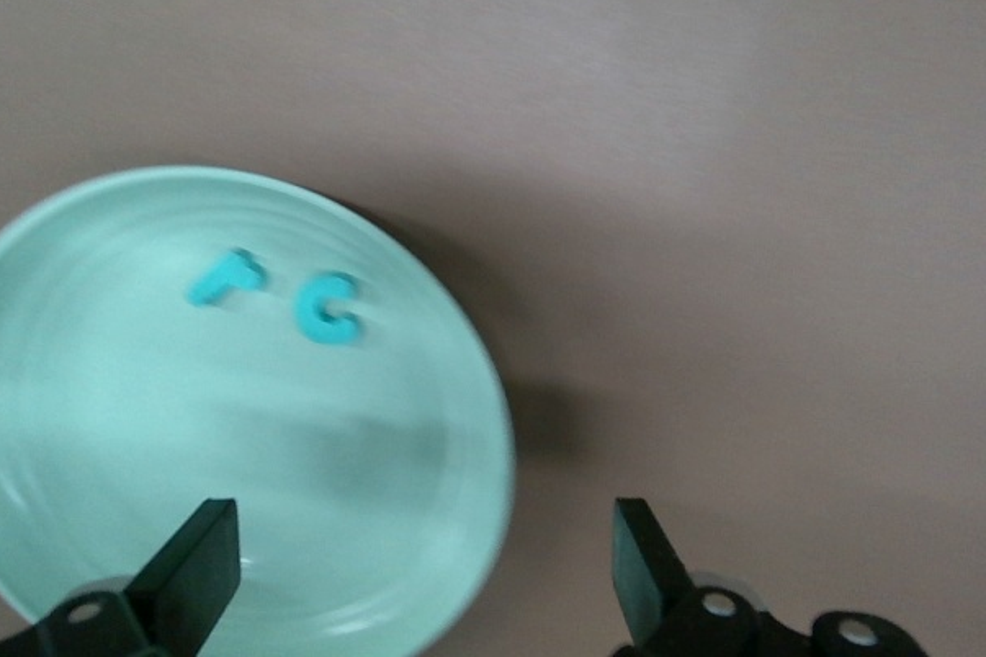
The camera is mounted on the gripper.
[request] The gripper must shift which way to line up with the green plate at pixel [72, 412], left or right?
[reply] Left.
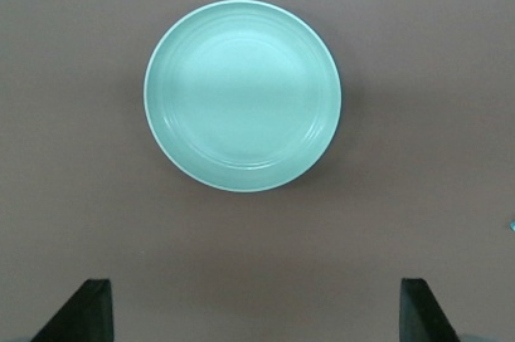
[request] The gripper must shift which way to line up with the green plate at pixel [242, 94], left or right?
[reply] Left.
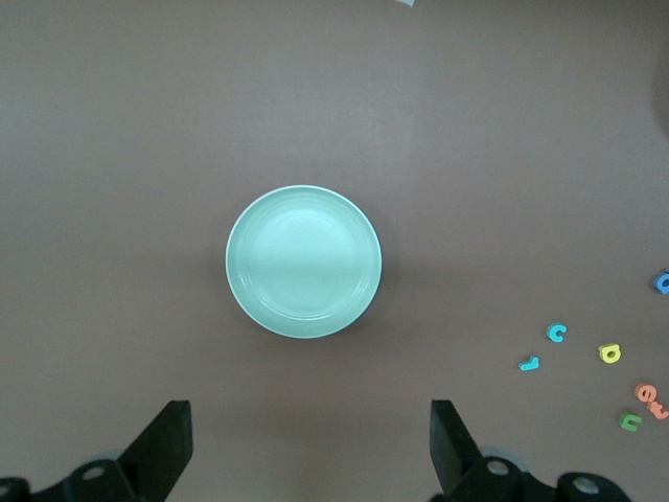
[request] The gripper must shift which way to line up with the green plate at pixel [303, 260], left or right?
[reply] Left.
